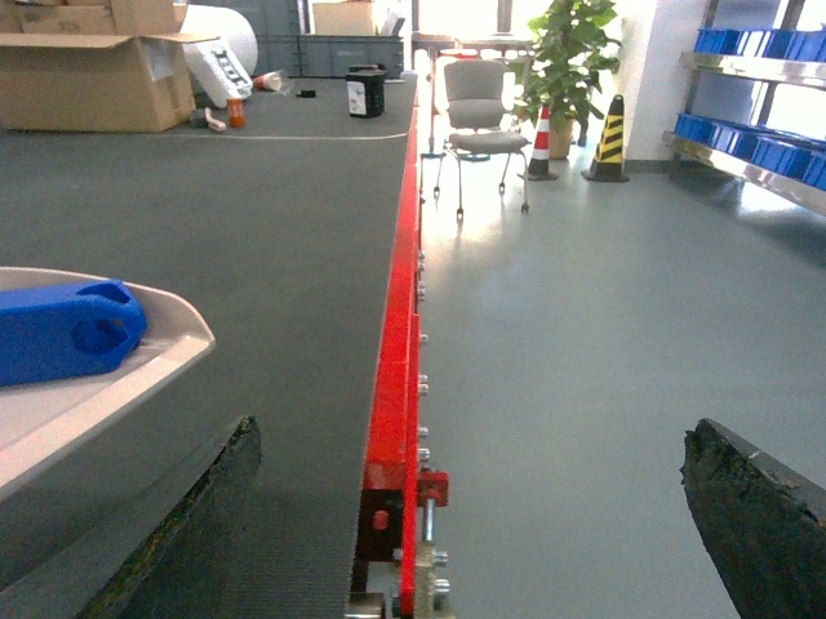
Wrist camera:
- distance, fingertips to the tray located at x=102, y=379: 26 cm
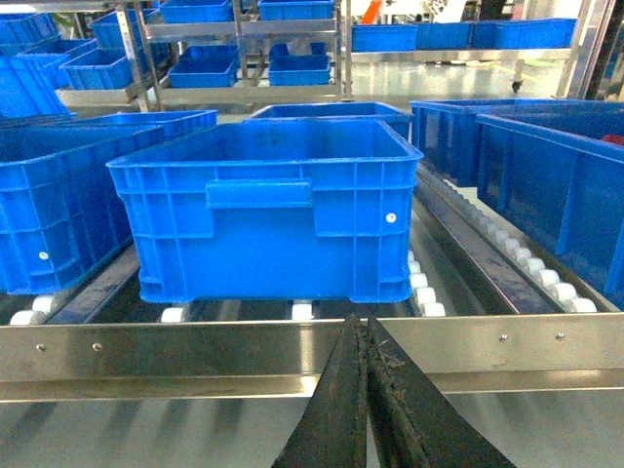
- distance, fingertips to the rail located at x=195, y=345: 33 cm
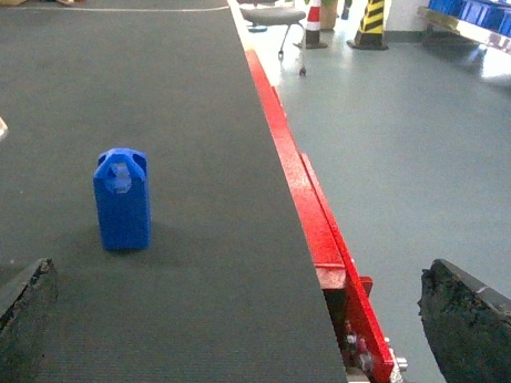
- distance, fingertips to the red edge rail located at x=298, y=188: 44 cm
